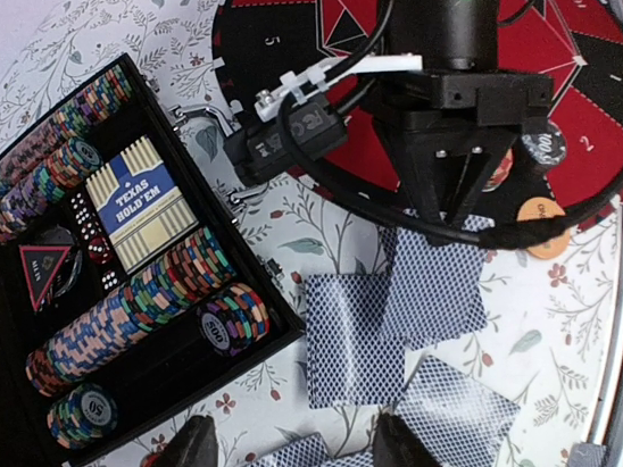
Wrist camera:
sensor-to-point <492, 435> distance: 226 mm.
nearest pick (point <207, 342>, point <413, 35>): Point <413, 35>.
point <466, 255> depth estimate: 233 mm.
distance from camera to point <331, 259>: 271 mm.
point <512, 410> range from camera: 230 mm.
